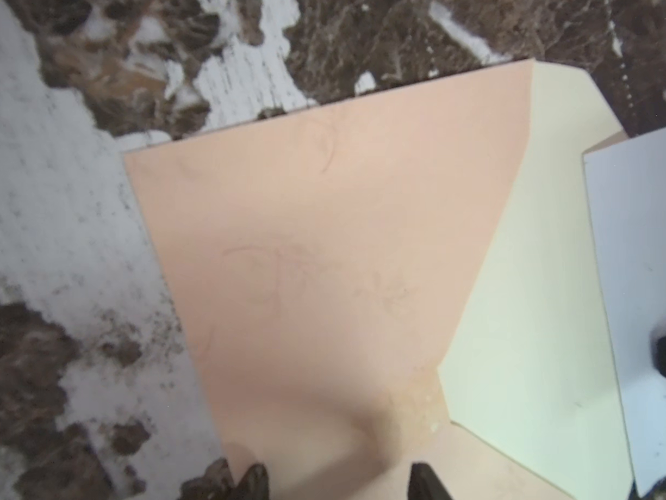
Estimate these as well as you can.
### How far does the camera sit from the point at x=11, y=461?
roughly 79 mm

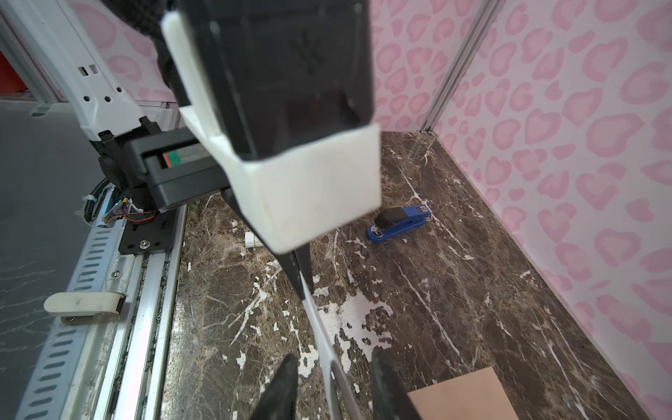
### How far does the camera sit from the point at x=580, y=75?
roughly 468 mm

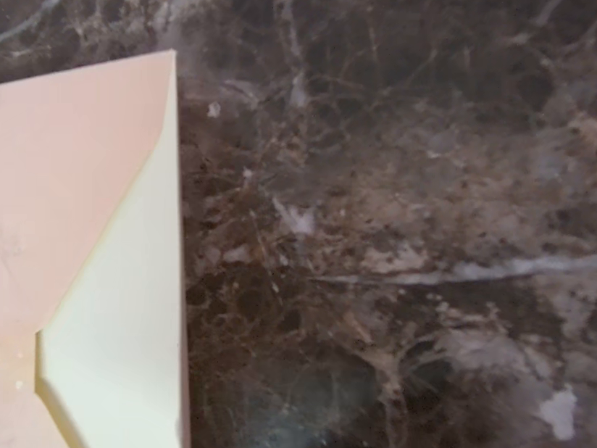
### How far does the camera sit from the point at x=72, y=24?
roughly 142 mm

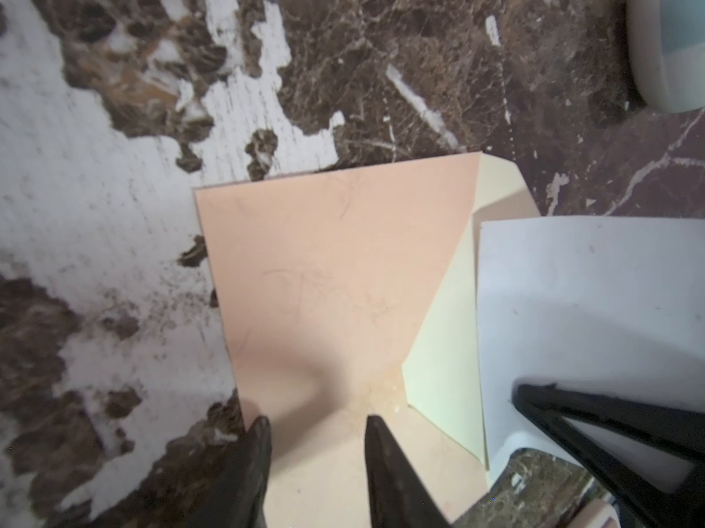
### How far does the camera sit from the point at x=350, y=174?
roughly 101 mm

